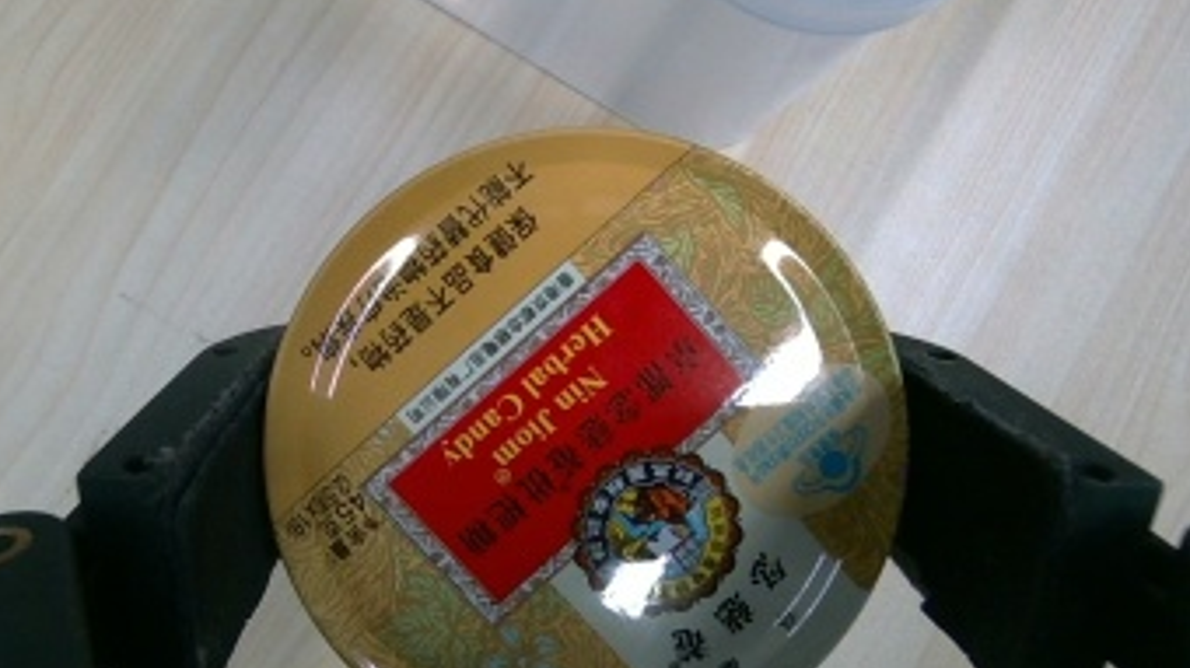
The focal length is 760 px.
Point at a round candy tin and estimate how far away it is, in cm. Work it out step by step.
Location: (589, 414)
Edge pixels: (267, 435), (904, 435)
Size in the image = 904 - 267 = 637 px
True size ≈ 6.6 cm
Distance from the camera = focal length · true size / size in the image = 760 · 6.6 / 637 = 7.9 cm
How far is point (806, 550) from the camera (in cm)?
7.8
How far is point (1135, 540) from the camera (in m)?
0.07
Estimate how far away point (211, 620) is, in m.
0.07
